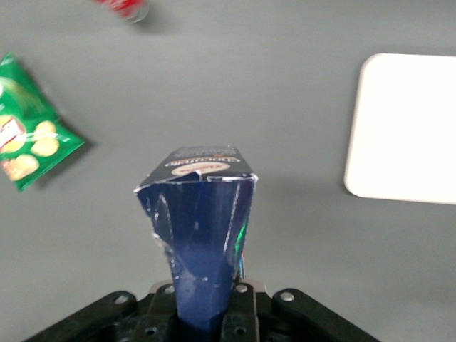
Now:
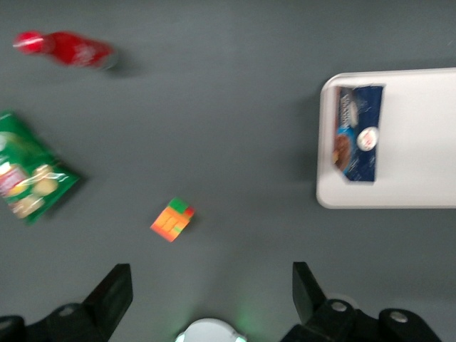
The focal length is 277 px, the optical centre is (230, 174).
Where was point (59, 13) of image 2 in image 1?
out of view
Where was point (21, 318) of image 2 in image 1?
on the gripper
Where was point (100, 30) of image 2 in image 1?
out of view
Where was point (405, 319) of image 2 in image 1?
on the gripper
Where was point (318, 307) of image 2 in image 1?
on the gripper
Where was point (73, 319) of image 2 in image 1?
on the gripper
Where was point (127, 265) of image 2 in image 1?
on the gripper
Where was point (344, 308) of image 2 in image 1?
on the gripper
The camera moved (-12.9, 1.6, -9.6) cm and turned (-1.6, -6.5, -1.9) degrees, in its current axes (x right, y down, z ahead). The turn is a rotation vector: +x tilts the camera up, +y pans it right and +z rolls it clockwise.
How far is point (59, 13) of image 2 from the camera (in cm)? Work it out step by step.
Same point in image 1: out of view, so can't triangulate
Estimated depth ≈ 48.3 cm
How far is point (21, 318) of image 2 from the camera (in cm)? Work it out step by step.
Same point in image 1: it moves with the camera, so can't triangulate
Estimated depth ≈ 10.6 cm
